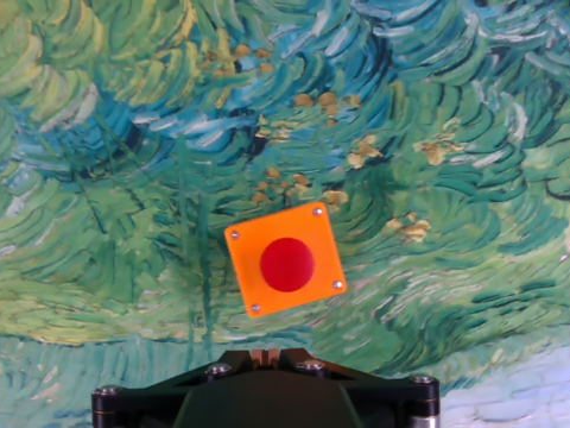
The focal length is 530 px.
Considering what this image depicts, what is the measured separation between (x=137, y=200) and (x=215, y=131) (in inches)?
3.50

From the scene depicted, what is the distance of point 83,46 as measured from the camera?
447 millimetres

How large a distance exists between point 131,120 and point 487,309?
35.0 centimetres

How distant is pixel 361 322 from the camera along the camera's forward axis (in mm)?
471

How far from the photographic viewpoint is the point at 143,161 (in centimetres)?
45.4

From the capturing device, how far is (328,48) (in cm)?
46.0

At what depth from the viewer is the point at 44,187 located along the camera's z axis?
1.475 feet

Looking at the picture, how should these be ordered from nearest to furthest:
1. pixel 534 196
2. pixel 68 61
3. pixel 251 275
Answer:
1. pixel 251 275
2. pixel 68 61
3. pixel 534 196

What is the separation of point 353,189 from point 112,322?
0.778 ft

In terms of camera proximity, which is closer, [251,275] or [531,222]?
[251,275]

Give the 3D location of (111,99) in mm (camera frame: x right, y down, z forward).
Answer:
(-146, -96, 449)

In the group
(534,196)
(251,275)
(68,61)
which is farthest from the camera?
(534,196)

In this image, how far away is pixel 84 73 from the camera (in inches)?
17.62

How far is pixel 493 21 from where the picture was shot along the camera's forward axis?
0.467 m

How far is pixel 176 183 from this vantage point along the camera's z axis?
1.503 feet

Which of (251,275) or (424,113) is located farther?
(424,113)

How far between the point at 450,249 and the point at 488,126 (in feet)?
0.362

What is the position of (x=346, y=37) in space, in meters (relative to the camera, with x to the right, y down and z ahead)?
(0.052, -0.150, 0.460)

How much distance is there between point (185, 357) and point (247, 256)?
126 mm

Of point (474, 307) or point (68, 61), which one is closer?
point (68, 61)

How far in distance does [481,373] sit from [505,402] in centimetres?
3.4

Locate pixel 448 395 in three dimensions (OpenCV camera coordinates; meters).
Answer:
(0.144, 0.160, 0.479)

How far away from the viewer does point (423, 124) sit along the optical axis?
0.468 metres
